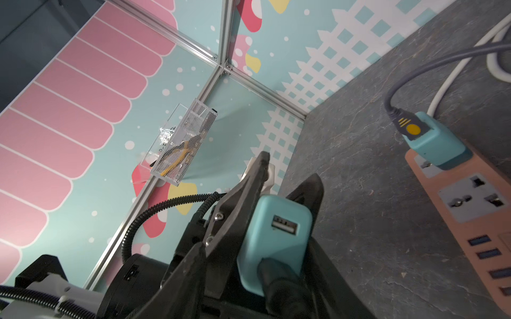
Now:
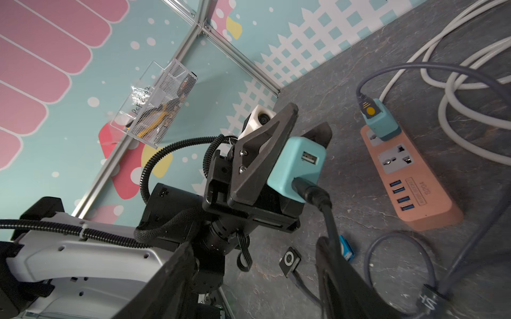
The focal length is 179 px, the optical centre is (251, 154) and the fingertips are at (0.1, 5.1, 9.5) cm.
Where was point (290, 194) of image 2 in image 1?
[254, 288]
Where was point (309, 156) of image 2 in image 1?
[285, 222]
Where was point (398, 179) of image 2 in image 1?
[483, 233]
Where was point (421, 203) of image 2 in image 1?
out of view
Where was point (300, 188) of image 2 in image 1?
[266, 279]
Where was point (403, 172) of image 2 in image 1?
[491, 222]
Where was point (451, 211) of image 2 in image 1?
out of view
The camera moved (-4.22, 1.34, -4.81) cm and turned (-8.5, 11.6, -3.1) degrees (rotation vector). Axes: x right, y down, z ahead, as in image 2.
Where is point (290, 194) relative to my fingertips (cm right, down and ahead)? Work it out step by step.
Same point in image 1: (254, 288)
Lens distortion: small
Corrected for the turn = (254, 288) rotated by (8.5, -11.6, 3.1) degrees = (213, 252)
Disparity in x = 213 − 290 = -77 px
Pixels from centre = 213 − 251 = -38 px
Depth = (focal length × move right − pixels from centre × move ahead) ÷ disparity = (179 × (-4.22) − (-38) × (-4.81)) ÷ (-77) = (-755.38 − 182.78) ÷ (-77) = -938.16 ÷ (-77) = 12.2 cm
Right of the camera = (x − centre x) × depth ÷ focal length = (290 − 251) × 12.2 ÷ 179 = 2.7 cm
Down from the camera = (y − centre y) × depth ÷ focal length = (194 − 154) × 12.2 ÷ 179 = 2.7 cm
From the fingertips = (right, down, depth) − fingertips = (2.7, 2.7, 12.2) − (0.1, 5.1, 9.5) = (2.6, -2.4, 2.7) cm
Would closing now pinch that exact spot? no
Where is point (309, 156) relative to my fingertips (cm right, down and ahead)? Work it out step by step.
Same point in image 1: (285, 222)
Lens distortion: small
Corrected for the turn = (285, 222) rotated by (8.5, -11.6, 3.1) degrees = (245, 193)
Disparity in x = 245 − 309 = -64 px
Pixels from centre = 245 − 251 = -6 px
Depth = (focal length × move right − pixels from centre × move ahead) ÷ disparity = (179 × (-4.22) − (-6) × (-4.81)) ÷ (-64) = (-755.38 − 28.86) ÷ (-64) = -784.24 ÷ (-64) = 12.3 cm
Right of the camera = (x − centre x) × depth ÷ focal length = (309 − 251) × 12.3 ÷ 179 = 4.0 cm
Down from the camera = (y − centre y) × depth ÷ focal length = (156 − 154) × 12.3 ÷ 179 = 0.1 cm
From the fingertips = (right, down, depth) − fingertips = (4.0, 0.1, 12.3) − (0.1, 5.1, 9.5) = (3.9, -5.0, 2.8) cm
Would closing now pinch that exact spot? no
